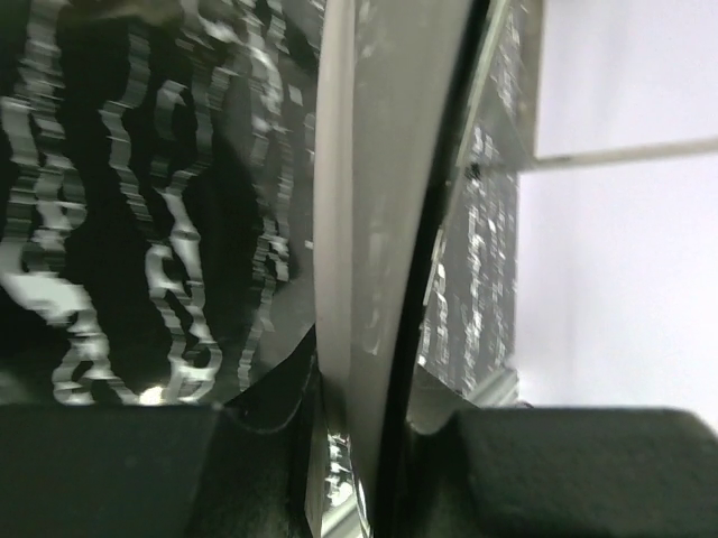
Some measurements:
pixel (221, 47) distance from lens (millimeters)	225
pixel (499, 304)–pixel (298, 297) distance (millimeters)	530
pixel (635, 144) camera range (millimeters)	740
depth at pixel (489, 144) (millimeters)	632
